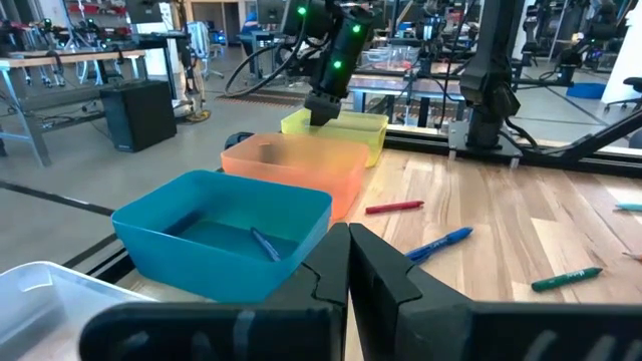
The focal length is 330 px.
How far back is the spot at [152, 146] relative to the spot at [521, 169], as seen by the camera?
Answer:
About 2.67 metres further away.
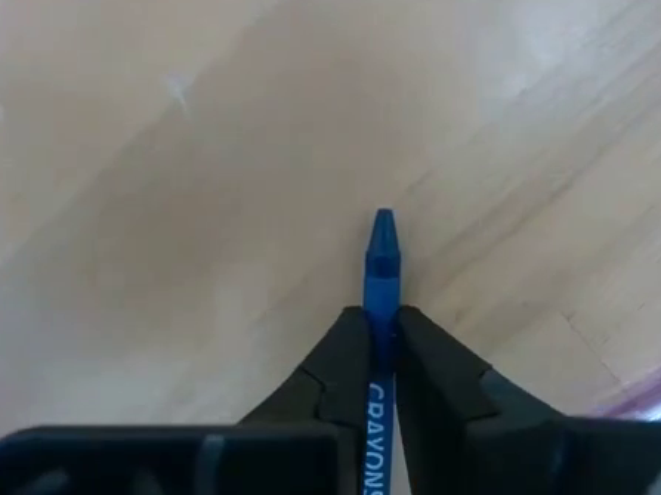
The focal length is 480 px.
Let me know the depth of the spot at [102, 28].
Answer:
Estimated at 0.10 metres.
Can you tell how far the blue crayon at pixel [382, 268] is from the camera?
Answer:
The depth is 0.10 metres.
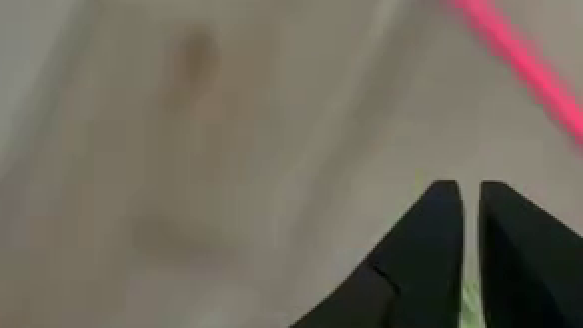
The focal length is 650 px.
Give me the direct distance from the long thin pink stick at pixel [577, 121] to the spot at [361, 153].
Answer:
Close to 0.07 metres.
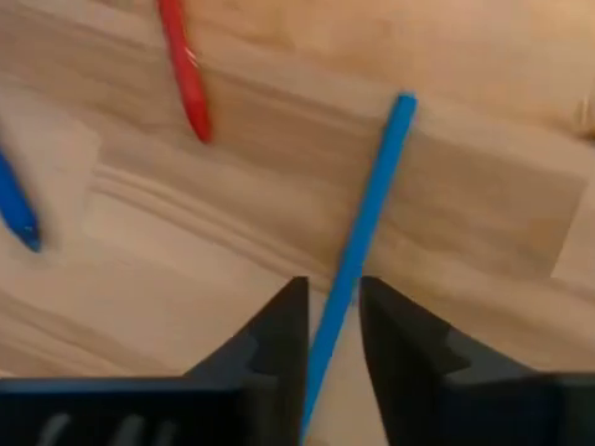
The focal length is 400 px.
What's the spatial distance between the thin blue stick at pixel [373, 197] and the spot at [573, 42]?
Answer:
About 0.08 metres, straight-line.
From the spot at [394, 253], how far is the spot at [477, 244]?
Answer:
Around 0.03 metres.
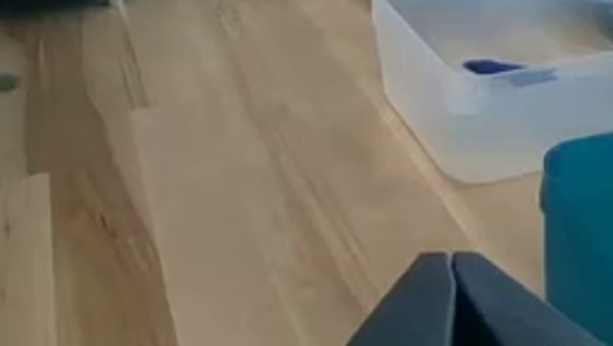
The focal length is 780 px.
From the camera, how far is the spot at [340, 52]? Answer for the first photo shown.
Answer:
It's 0.50 metres away.
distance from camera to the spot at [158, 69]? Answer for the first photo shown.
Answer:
About 4.14 metres from the camera.
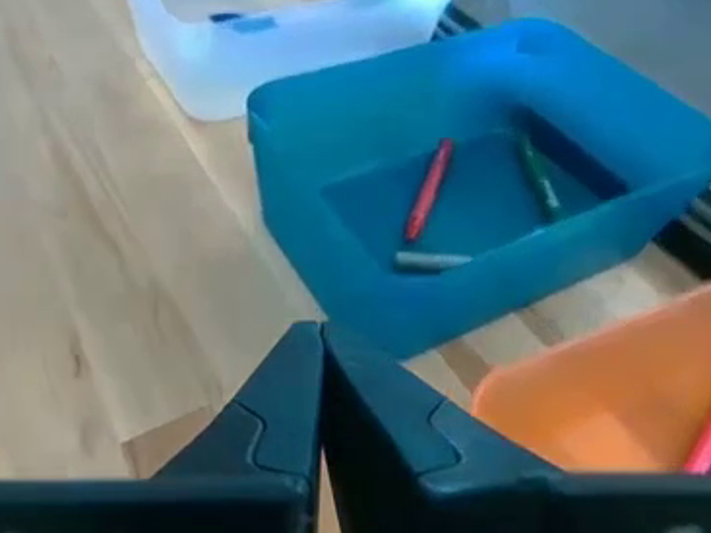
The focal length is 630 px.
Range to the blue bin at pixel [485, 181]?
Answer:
0.35 metres.
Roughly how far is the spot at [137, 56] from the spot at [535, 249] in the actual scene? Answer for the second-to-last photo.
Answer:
About 0.29 metres apart.
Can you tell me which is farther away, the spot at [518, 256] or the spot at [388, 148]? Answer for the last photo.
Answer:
My answer is the spot at [388, 148].
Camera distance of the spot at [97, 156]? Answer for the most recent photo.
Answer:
Estimated at 0.33 metres.
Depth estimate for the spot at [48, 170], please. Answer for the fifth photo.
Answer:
Roughly 0.41 metres from the viewpoint.
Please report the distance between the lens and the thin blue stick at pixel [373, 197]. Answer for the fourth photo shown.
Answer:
The depth is 0.14 metres.
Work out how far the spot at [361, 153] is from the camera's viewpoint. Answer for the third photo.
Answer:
Roughly 0.21 metres from the viewpoint.
